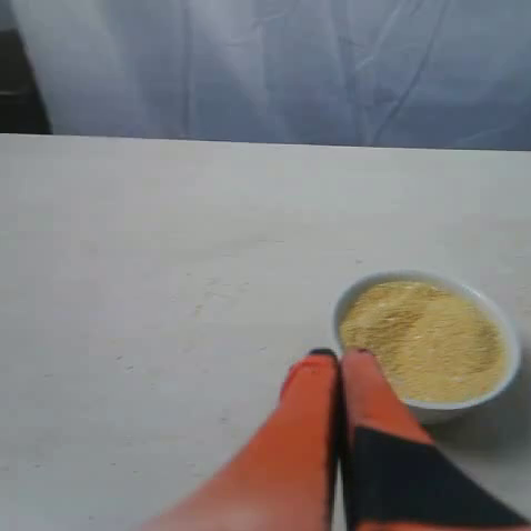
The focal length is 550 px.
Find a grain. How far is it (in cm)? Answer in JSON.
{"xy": [438, 349], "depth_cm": 37.2}
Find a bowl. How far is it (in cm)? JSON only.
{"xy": [428, 411], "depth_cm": 32.6}
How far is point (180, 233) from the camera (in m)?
0.53
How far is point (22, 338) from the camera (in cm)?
42.2
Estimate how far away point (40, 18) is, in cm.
70.0
